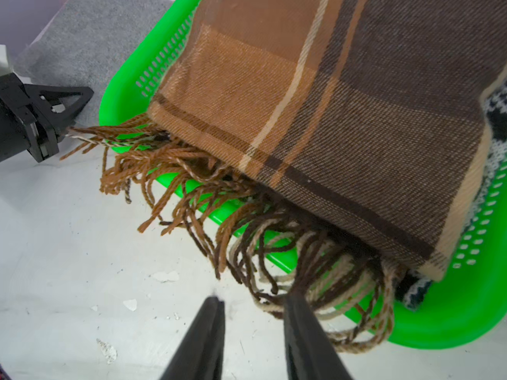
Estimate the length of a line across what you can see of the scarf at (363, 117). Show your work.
True size ≈ 26.7 cm
Edges: (191, 25), (481, 181)
Size in the image = √((481 - 191)² + (181 - 25)²) = 329 px
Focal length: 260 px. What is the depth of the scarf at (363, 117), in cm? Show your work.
Distance from the camera = focal length × true size / size in the image = 260 × 26.7 / 329 = 21.1 cm
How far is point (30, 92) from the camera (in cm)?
33.4
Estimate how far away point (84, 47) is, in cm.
47.5
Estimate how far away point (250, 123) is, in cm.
22.6
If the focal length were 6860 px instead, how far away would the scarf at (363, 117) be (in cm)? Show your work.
Distance from the camera = focal length × true size / size in the image = 6860 × 26.7 / 329 = 556.7 cm
